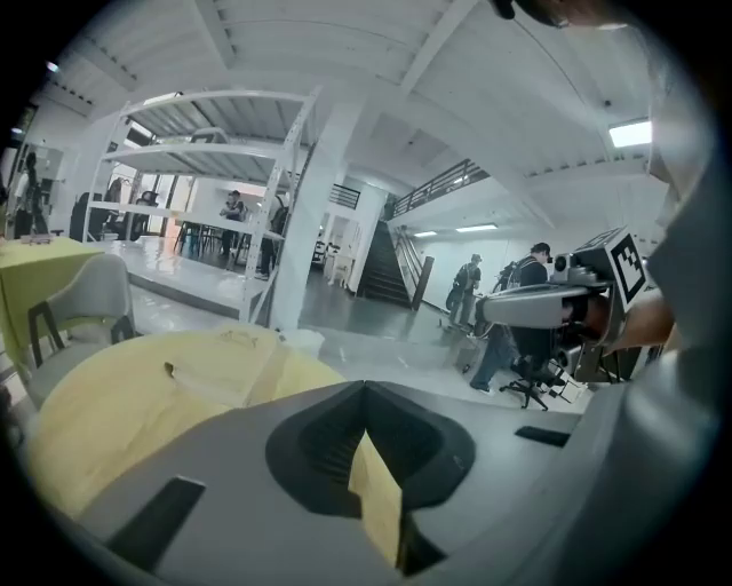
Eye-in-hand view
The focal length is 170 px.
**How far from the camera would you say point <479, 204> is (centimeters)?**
approximately 279 centimeters

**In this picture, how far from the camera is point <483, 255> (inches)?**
approximately 155 inches

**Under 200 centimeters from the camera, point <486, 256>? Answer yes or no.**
no

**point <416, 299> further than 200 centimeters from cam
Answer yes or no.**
yes

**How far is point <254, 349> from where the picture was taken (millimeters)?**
approximately 320 millimeters

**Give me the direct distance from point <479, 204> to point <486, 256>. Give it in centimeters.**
approximately 156 centimeters

